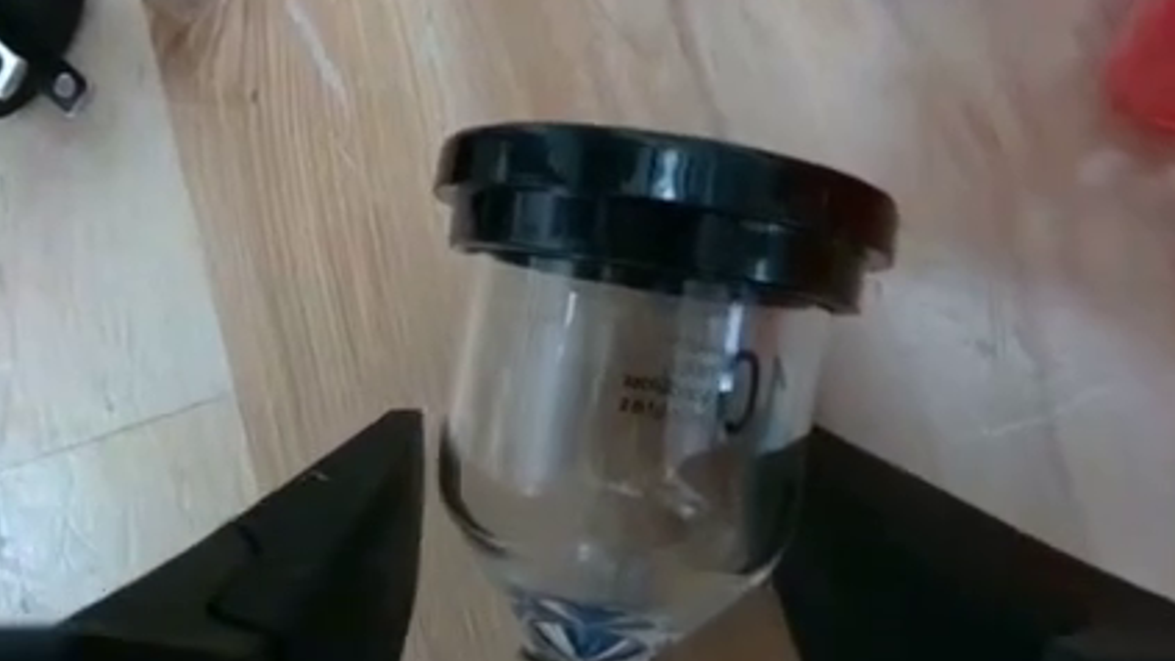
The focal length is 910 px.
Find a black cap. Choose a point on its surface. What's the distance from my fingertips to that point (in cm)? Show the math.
Where the fingertips would meet: pixel (594, 448), depth ~ 10.9 cm
Black cap: pixel (626, 206), depth ~ 7.7 cm
Ahead = object depth - fingertip depth = 7.7 - 10.9 = -3.2 cm
Right of the fingertips ~ 0.0 cm
Down from the fingertips ~ -2.6 cm
Total distance = sqrt(ahead**2 + right**2 + down**2) = sqrt((-3.2)**2 + 0.0**2 + (-2.6)**2) = 4.1 cm
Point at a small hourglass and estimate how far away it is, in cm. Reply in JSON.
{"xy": [676, 251], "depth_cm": 7.7}
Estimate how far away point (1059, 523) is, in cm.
10.1
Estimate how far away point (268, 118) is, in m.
0.132
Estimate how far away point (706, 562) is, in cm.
8.5
